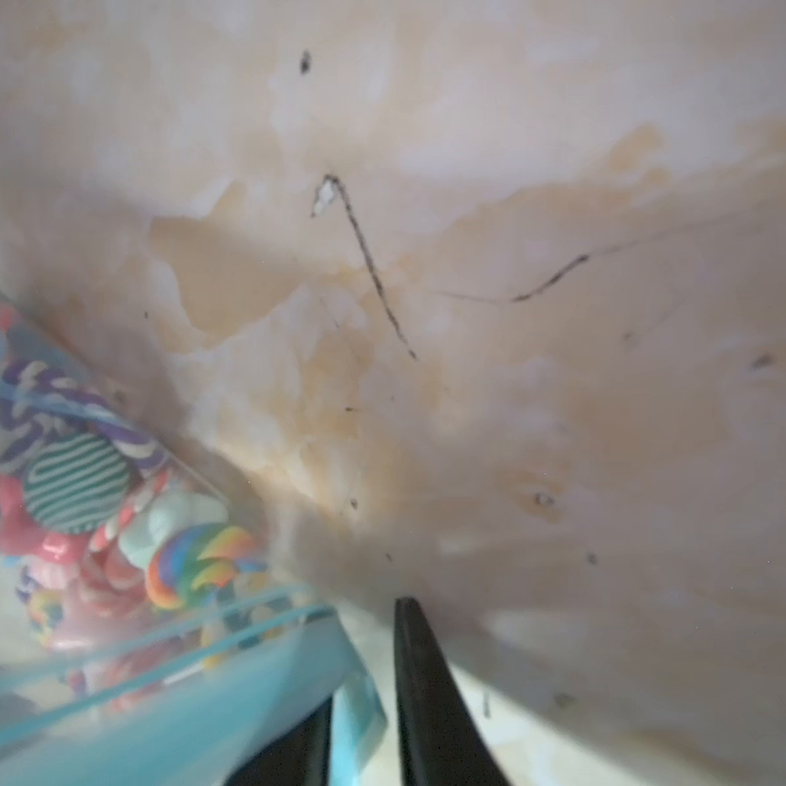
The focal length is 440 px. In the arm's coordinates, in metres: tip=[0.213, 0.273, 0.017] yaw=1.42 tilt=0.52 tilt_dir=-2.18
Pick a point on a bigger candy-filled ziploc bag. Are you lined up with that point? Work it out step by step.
Bigger candy-filled ziploc bag: at (36, 585)
Where the gripper would land: (385, 605)
Offset right in the picture ≈ -0.085 m
Offset up in the picture ≈ -0.004 m
Picture right, in the arm's axes = (cos(yaw), sin(yaw)) = (cos(1.42), sin(1.42)) = (0.150, 0.989)
Picture up, in the arm's axes = (-sin(yaw), cos(yaw)) = (-0.989, 0.150)
Move = offset right · picture right + offset up · picture up = -0.085 · (0.150, 0.989) + (-0.004) · (-0.989, 0.150) = (-0.009, -0.085) m
Goal = tip + move = (0.213, 0.273) + (-0.009, -0.085) = (0.204, 0.188) m
Distance to move = √((-0.009)² + (-0.085)²) = 0.085 m
Lined up (within 0.02 m)? 0.085 ≥ 0.02, so no
